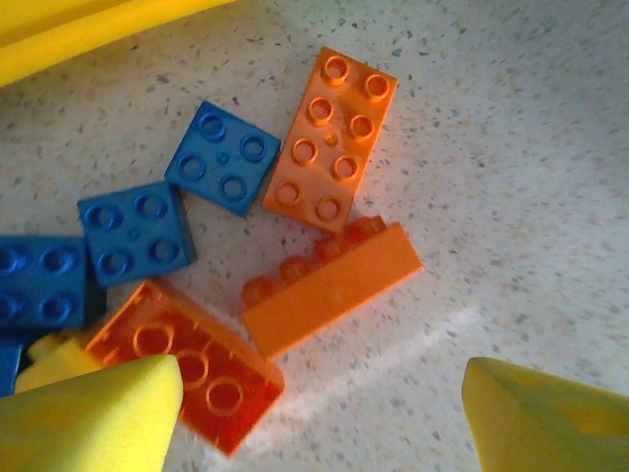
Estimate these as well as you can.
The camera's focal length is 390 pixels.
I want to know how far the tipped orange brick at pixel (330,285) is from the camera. 0.131 m
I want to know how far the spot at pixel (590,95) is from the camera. 0.176 m
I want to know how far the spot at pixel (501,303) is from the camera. 0.173 m
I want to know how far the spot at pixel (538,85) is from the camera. 0.173 m
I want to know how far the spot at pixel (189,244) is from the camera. 0.144 m
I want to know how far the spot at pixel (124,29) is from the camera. 0.119 m
